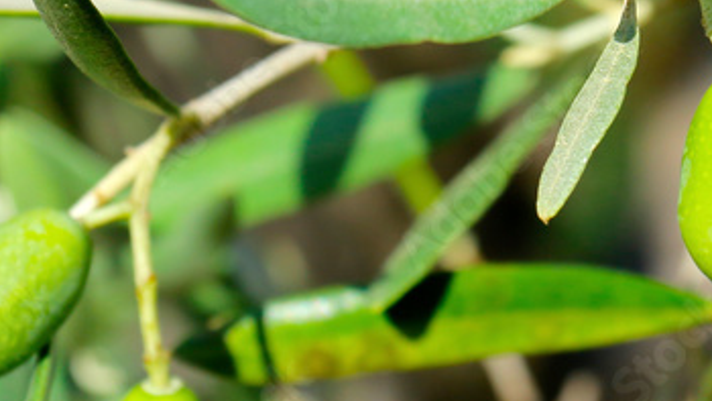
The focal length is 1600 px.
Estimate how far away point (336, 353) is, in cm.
18.1
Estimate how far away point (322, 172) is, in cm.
21.9
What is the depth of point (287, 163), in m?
0.223
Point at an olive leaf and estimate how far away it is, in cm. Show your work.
Location: (446, 324)
Opposite edges: (178, 353), (710, 300)
Apparent size = sqrt((710 - 178)^2 + (353 - 300)^2) = 535 px
Real size ≈ 6.1 cm
Depth = focal length * real size / apparent size = 1600 * 6.1 / 535 = 18.2 cm
